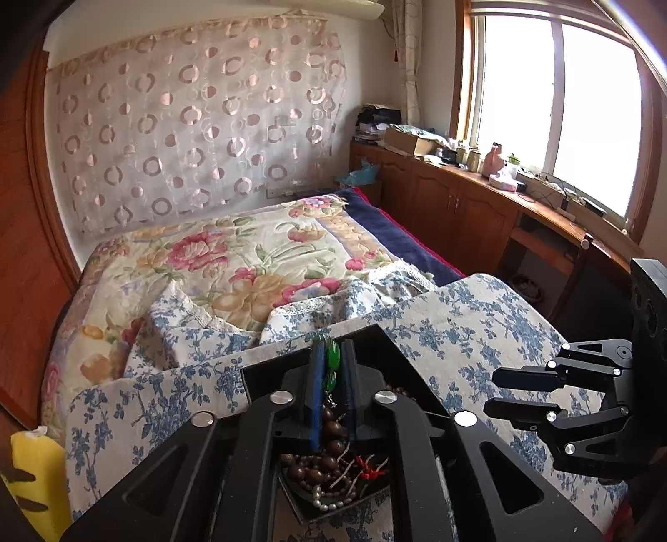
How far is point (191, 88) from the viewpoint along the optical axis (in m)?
1.154

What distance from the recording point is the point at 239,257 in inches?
36.06

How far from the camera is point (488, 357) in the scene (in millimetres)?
264

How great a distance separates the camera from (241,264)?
875 mm

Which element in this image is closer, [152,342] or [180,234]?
[152,342]

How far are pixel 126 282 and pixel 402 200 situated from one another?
1.695 metres

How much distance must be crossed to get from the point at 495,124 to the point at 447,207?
850 mm

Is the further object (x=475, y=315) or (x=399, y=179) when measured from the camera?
(x=399, y=179)

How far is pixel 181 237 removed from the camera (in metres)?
1.019

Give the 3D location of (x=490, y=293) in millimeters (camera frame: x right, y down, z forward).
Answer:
(256, 16, 360)

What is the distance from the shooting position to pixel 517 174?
119.3cm

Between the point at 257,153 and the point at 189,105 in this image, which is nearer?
the point at 189,105

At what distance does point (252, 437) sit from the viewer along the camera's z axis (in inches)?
2.42

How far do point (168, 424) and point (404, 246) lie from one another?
0.991 meters

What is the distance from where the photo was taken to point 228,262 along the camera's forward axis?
88.2 cm

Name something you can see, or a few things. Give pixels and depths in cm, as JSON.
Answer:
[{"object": "floral quilt", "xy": [250, 259], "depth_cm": 91.0}, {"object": "green-bead pendant", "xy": [332, 359], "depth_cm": 12.4}]

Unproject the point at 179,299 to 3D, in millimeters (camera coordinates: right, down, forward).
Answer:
(-471, 48, 688)

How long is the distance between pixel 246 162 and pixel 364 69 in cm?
129.0
